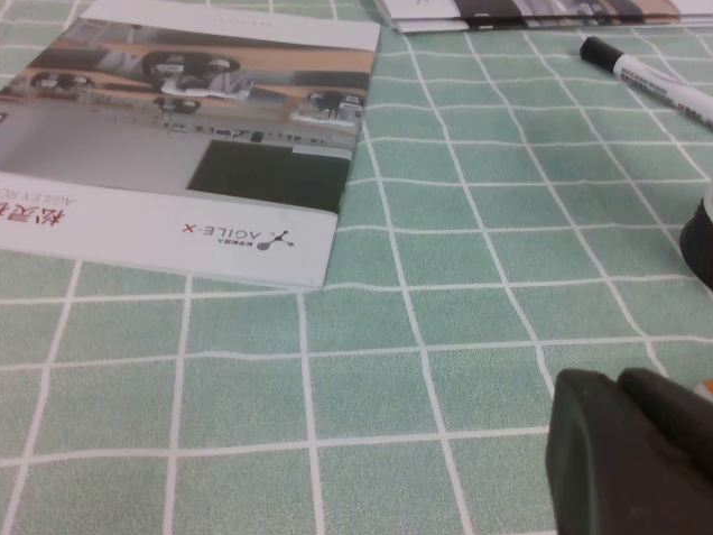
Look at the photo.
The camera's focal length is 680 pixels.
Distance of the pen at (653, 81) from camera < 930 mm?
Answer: Yep.
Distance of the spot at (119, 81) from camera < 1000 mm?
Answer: Yep.
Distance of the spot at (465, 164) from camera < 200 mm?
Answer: Nope.
